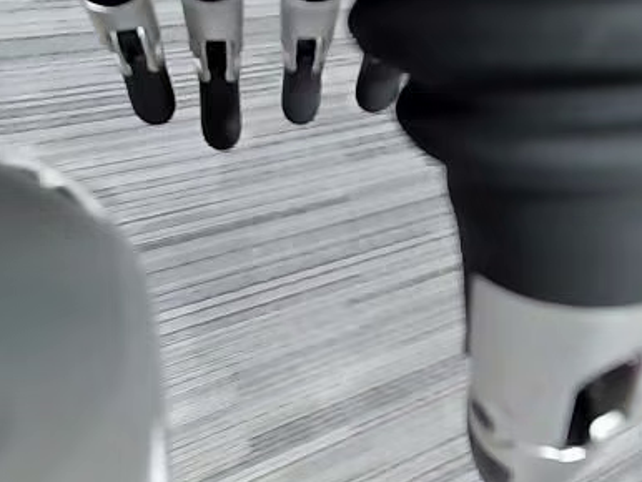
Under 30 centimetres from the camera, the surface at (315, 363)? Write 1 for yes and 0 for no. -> 0
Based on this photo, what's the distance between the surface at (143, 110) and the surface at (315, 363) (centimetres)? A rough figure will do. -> Around 51 centimetres.
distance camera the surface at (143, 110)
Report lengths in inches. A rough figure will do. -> 7 inches.
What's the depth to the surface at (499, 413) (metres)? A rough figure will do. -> 0.07 metres.
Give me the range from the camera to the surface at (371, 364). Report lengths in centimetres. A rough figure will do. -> Its depth is about 68 centimetres.
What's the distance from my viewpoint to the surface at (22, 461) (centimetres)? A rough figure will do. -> 15 centimetres from the camera.
